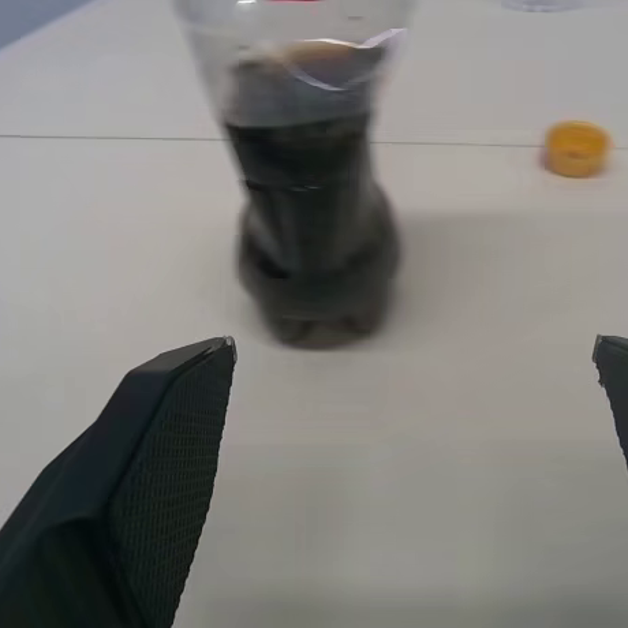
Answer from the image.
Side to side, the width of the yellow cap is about 1.2 inches.
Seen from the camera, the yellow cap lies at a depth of 10.8 inches.
